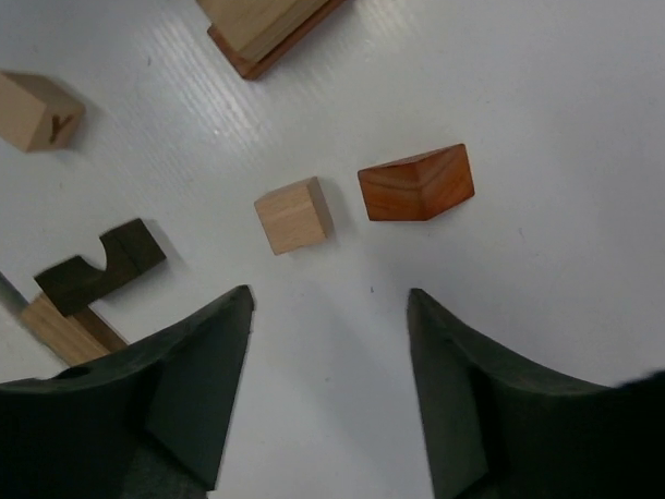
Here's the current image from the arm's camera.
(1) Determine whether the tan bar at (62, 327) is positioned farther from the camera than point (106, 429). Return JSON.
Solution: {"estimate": true}
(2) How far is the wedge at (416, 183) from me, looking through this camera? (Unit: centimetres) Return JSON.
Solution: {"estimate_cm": 20.5}
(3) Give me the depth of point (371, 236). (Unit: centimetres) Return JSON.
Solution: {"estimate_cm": 24.5}
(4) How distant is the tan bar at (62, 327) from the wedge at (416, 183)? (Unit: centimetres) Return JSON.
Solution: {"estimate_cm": 23.4}
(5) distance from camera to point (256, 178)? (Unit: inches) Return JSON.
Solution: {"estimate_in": 9.5}
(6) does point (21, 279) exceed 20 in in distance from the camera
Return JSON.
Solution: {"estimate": false}
